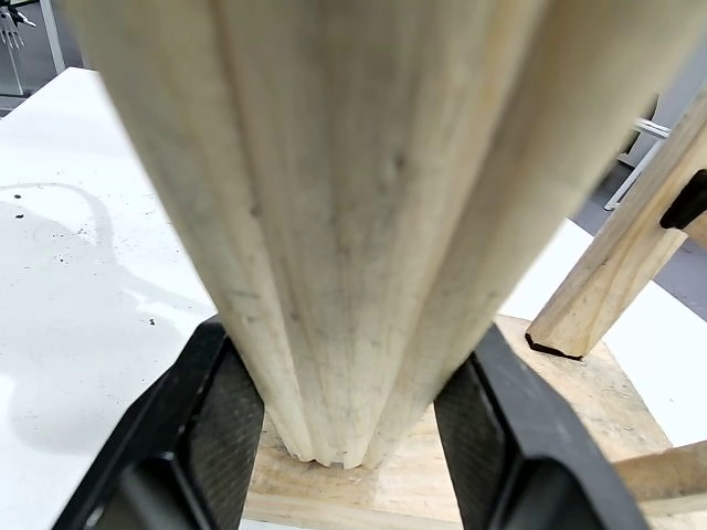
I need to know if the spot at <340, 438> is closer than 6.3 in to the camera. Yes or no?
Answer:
yes
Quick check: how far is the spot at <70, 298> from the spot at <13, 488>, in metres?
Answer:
0.097 m
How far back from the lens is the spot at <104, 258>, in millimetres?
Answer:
206 mm
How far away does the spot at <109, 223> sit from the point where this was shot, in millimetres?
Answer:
231 mm
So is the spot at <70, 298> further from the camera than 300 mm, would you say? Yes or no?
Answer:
no
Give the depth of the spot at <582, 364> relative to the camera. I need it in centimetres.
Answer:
21.5 cm
